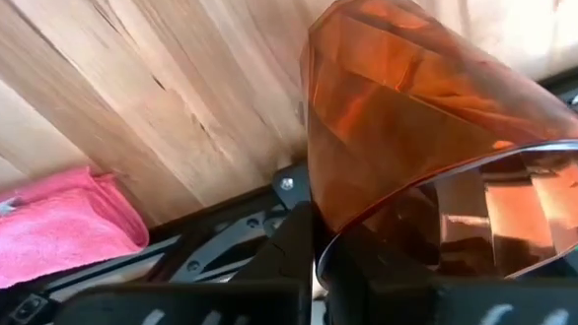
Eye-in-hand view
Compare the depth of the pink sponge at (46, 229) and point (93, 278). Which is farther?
point (93, 278)

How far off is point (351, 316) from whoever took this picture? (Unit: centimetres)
6.8 cm

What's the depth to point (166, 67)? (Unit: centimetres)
19.1 cm

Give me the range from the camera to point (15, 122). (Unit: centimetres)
20.9 cm

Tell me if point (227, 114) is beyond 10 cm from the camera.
yes

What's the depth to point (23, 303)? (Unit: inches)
12.7 in

